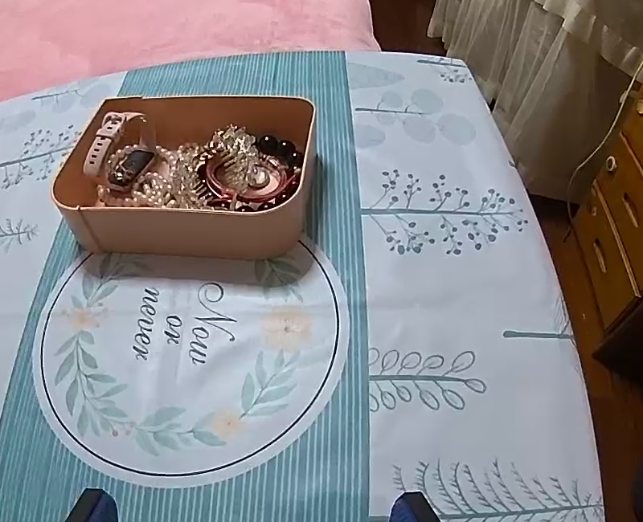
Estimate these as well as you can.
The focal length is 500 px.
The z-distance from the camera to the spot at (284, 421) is 10.3 in.
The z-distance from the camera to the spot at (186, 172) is 14.8 in.
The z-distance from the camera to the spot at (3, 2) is 44.3 in.
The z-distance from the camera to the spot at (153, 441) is 9.9 in.
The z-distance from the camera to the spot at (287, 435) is 10.1 in.
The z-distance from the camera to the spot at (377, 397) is 10.7 in.
